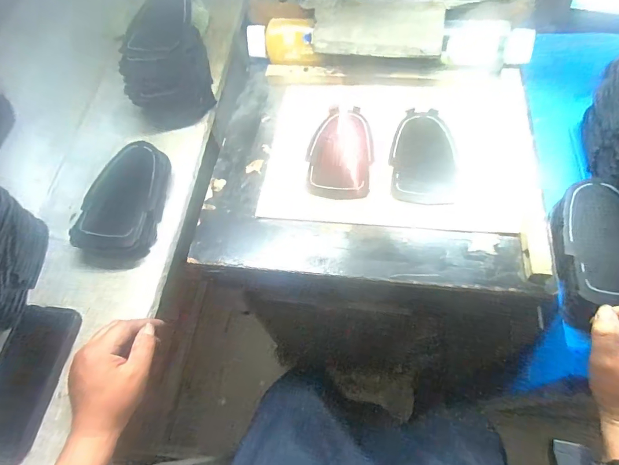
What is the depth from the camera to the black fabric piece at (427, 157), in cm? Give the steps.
Edge pixels: (428, 110), (427, 205)
True size parallel to the image plane ~ 13.3 cm
Apparent size = sqrt((428 - 427)**2 + (205 - 110)**2) = 95 px
Focal length ~ 380 px
Depth = focal length * true size / apparent size = 380 * 13.3 / 95 = 53.2 cm
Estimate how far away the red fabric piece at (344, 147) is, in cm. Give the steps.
Edge pixels: (339, 107), (339, 200)
True size parallel to the image plane ~ 13.3 cm
Apparent size = 200 - 107 = 93 px
Depth = focal length * true size / apparent size = 380 * 13.3 / 93 = 54.3 cm
